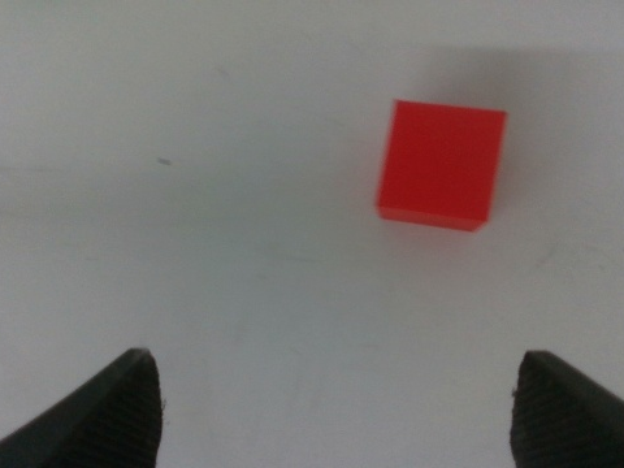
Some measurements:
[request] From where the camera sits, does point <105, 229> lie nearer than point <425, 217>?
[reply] no
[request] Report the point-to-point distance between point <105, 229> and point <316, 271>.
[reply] 0.120 m
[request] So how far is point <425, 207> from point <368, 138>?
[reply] 0.070 m
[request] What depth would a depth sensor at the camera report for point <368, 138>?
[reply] 0.312 m
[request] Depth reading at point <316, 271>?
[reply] 0.311 m
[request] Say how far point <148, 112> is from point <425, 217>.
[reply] 0.165 m
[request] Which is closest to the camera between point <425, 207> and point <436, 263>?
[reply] point <425, 207>
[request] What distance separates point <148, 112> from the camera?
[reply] 0.327 m
